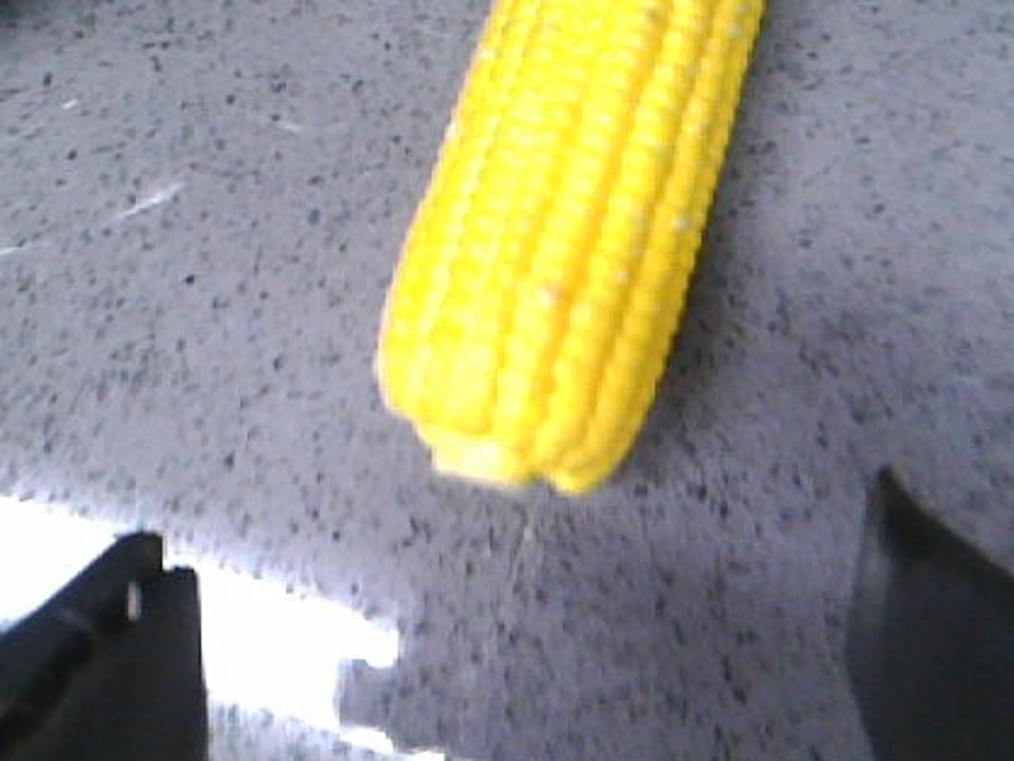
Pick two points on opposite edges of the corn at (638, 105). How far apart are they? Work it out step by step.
Actual size ≈ 4.8 cm
Edge pixels: (475, 56), (730, 133)
Size in the image = √((730 - 475)² + (133 - 56)²) = 266 px
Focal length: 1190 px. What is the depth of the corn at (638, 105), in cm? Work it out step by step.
Distance from the camera = focal length · actual size / size in the image = 1190 · 4.8 / 266 = 21.5 cm
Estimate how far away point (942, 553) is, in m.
0.101
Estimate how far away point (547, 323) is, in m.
0.191
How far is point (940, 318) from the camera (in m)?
0.235
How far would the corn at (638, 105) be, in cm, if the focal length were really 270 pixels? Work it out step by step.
Distance from the camera = focal length · actual size / size in the image = 270 · 4.8 / 266 = 4.9 cm
